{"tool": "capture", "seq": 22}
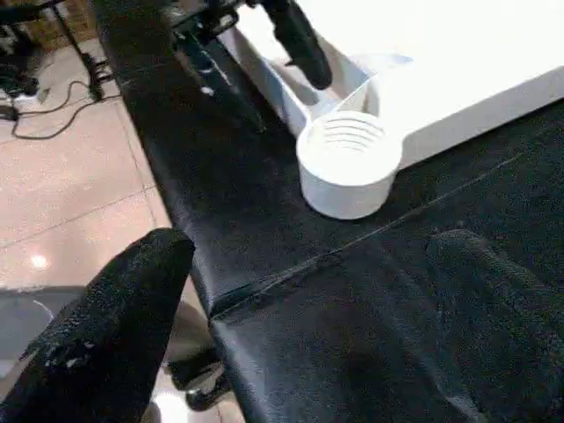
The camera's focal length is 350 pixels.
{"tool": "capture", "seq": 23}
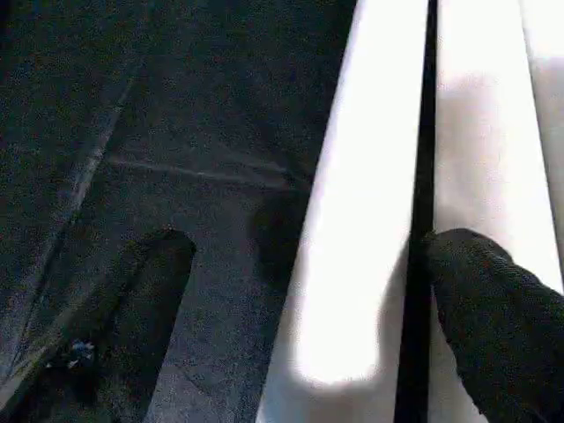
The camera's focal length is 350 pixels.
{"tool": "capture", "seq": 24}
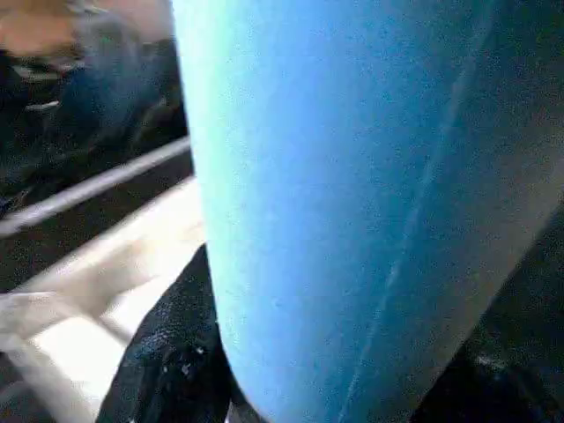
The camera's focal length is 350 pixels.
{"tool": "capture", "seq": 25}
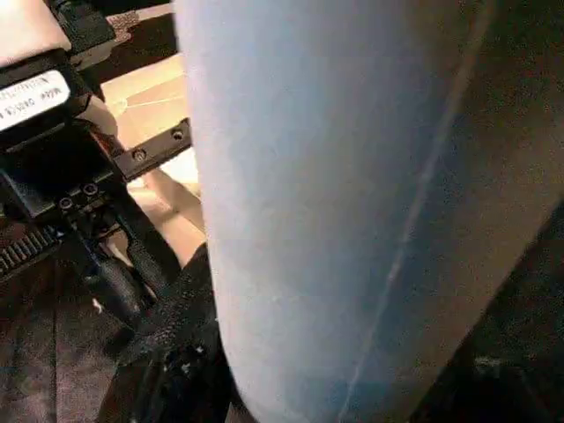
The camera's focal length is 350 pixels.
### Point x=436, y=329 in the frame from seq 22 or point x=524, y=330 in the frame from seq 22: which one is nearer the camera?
point x=524, y=330 in the frame from seq 22

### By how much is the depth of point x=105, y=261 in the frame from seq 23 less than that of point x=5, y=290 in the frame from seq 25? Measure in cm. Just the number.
9.0

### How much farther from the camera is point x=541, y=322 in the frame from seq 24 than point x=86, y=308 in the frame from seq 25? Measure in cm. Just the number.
4.0

